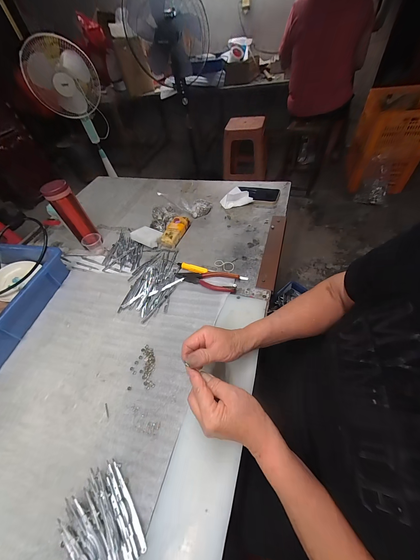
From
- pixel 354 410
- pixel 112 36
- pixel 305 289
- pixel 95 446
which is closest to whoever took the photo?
pixel 354 410

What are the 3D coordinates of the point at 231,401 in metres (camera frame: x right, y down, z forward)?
(0.026, 0.146, 0.262)

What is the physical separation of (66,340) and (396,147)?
171.5 centimetres

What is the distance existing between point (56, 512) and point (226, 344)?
0.32m

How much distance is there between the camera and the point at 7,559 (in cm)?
27.3

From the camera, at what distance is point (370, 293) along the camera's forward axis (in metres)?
0.25

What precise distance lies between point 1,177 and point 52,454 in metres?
2.27

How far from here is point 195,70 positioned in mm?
1352

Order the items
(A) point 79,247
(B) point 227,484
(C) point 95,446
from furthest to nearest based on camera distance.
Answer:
(A) point 79,247
(C) point 95,446
(B) point 227,484

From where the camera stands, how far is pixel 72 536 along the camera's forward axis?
0.27 m

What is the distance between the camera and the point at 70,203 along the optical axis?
542 millimetres

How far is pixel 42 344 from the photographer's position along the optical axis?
45.4 cm

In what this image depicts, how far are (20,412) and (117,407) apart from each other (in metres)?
0.18

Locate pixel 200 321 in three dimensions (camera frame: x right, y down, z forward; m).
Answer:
(-0.020, 0.085, 0.443)

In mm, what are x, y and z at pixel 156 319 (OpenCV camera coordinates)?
(-113, 83, 462)

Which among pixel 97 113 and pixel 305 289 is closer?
pixel 305 289

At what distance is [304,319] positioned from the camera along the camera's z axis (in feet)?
1.16

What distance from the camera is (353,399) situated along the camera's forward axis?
0.23 metres

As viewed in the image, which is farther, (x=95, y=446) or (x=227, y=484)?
(x=95, y=446)

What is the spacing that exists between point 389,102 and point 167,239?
1.57m

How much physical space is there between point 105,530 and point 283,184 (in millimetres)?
820

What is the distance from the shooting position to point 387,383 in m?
0.20

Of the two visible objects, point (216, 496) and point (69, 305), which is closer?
point (216, 496)
